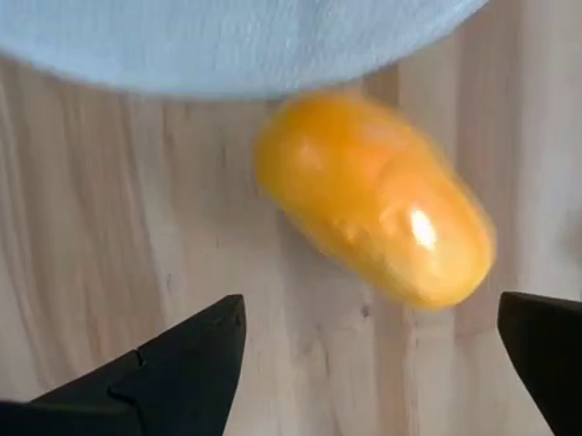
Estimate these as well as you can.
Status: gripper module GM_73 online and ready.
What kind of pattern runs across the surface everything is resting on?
Streaky wood grain

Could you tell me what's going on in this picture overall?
A shiny, rounded orange object, a bit like a mango, lies on a wooden surface. Something pale blue with a curved edge extends in from the top of the view. Black gripper fingers show at the lower left and right.

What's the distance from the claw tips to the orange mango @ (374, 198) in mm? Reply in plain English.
The gap between the jaw tips and the orange mango @ (374, 198) is about 52 millimetres.

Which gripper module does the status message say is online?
The gripper module that is online is GM_73.

